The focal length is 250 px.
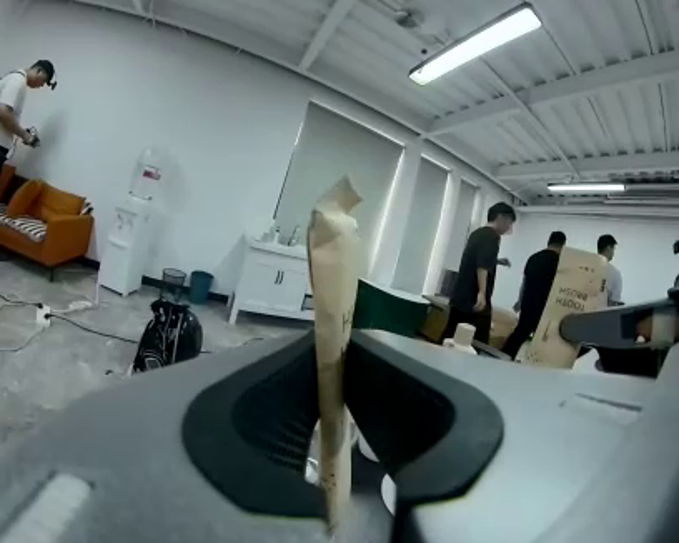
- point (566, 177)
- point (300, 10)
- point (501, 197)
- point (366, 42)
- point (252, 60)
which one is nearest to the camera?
point (300, 10)

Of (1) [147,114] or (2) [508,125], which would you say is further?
(2) [508,125]

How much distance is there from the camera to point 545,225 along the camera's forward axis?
4.24 m

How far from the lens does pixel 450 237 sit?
13.007 ft

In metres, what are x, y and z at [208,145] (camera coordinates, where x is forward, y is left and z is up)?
(2.205, 1.382, 1.258)

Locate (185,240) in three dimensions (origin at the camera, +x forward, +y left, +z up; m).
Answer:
(2.358, 1.595, 0.261)

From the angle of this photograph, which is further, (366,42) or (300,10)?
(366,42)

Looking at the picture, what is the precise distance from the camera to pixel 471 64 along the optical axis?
1.69m

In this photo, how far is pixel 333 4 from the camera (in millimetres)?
1350

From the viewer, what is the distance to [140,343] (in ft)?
3.91

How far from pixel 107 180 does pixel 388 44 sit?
3.14 metres

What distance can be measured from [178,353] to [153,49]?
299.7 centimetres

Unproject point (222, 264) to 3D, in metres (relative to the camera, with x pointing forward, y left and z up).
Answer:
(2.575, 1.255, 0.045)

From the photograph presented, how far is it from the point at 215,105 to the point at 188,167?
2.409 ft

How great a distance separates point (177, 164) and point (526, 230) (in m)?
6.13

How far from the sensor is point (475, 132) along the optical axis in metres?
2.93

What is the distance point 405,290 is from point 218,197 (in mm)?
2922

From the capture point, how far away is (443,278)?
430.5cm

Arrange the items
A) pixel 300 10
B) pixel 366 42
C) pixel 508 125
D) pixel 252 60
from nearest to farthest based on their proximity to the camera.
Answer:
pixel 300 10 < pixel 366 42 < pixel 252 60 < pixel 508 125

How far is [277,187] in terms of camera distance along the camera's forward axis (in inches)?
103.74

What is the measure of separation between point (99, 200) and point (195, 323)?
1918 mm

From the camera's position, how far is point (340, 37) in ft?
5.79

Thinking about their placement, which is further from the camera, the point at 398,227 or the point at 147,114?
the point at 398,227
